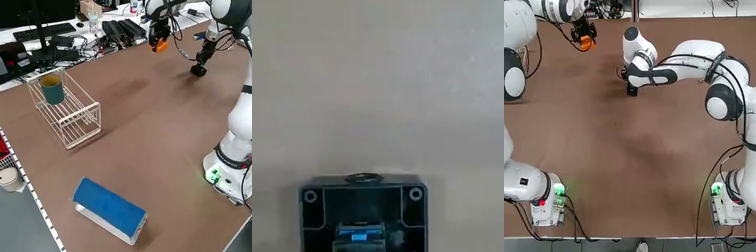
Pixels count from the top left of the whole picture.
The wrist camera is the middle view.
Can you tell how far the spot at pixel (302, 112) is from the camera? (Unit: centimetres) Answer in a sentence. Along the camera's viewing axis, the spot at pixel (302, 112) is 20.4 centimetres out.
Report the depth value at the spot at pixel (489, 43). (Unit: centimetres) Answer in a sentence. Seen from the camera, the spot at pixel (489, 43) lies at a depth of 20.3 centimetres.
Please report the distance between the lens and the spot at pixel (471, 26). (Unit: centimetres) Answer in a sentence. The spot at pixel (471, 26) is at a depth of 20.3 centimetres.
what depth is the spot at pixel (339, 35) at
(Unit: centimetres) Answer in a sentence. The spot at pixel (339, 35) is at a depth of 20.4 centimetres.
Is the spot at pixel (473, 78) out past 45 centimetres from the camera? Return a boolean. False
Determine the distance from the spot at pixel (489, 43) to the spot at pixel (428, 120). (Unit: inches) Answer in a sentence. Going straight from the spot at pixel (489, 43) to the spot at pixel (428, 120) covers 2.4 inches.
